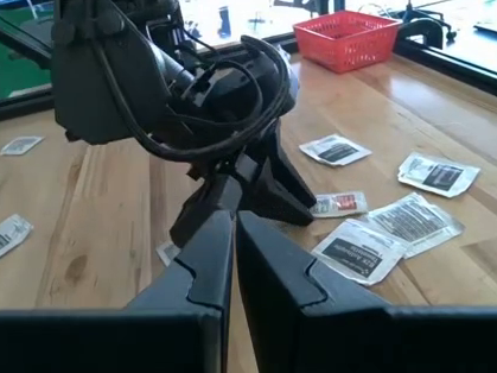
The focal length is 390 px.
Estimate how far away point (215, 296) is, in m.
0.061
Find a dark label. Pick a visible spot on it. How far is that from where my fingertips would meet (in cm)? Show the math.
Where the fingertips would meet: pixel (239, 225), depth ≈ 10.9 cm
Dark label: pixel (348, 253), depth ≈ 28.0 cm
Ahead = object depth - fingertip depth = 28.0 - 10.9 = 17.1 cm
Right of the fingertips ≈ 9.6 cm
Down from the fingertips ≈ 5.0 cm
Distance = √(ahead² + right² + down²) = √(17.1² + 9.6² + 5.0²) = 20.2 cm
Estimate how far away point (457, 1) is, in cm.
347.6
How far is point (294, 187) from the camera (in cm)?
32.1
